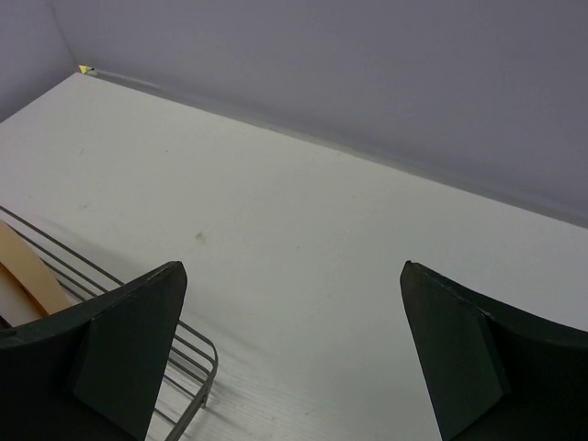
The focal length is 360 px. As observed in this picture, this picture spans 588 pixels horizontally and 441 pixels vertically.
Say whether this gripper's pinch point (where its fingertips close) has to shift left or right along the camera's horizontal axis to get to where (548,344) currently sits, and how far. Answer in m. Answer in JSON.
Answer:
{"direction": "right", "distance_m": 0.045}

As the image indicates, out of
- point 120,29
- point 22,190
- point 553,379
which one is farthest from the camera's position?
point 120,29

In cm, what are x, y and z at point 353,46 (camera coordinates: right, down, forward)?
(9.2, -25.4, 53.0)

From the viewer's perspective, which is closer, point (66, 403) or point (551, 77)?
point (66, 403)

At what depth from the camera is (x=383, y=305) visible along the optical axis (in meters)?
0.457

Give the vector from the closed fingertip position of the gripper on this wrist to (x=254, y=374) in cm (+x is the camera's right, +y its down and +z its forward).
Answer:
(-4.1, 15.2, 25.3)

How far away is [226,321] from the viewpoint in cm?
44.0

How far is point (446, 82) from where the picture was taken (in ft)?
1.673

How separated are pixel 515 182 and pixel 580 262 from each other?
150 millimetres

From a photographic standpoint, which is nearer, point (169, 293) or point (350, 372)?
point (169, 293)

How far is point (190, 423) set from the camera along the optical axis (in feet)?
1.214

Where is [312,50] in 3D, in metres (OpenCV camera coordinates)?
(0.034, -0.263, 0.561)

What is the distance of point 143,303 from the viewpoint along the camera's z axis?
11.0cm

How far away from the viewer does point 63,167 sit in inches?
23.60

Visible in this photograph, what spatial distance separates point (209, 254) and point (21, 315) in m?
0.225

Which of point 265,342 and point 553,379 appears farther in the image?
point 265,342

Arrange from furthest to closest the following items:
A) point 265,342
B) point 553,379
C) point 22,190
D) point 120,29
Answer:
point 120,29 → point 22,190 → point 265,342 → point 553,379

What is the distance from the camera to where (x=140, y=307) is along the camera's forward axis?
4.23 inches

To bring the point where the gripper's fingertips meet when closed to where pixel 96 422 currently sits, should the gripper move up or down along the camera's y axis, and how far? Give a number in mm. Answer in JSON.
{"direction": "down", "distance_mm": 27}

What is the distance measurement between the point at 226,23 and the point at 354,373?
0.557 metres

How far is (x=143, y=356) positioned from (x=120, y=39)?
0.785m

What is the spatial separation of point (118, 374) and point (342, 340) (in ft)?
1.197

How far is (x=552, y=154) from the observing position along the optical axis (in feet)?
1.715

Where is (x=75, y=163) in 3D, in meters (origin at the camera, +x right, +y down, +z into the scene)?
(-0.362, -0.093, 0.605)

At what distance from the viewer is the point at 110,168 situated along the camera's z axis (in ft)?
1.967

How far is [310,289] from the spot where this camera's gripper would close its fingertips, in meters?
0.328

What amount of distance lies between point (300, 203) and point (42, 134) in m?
0.493
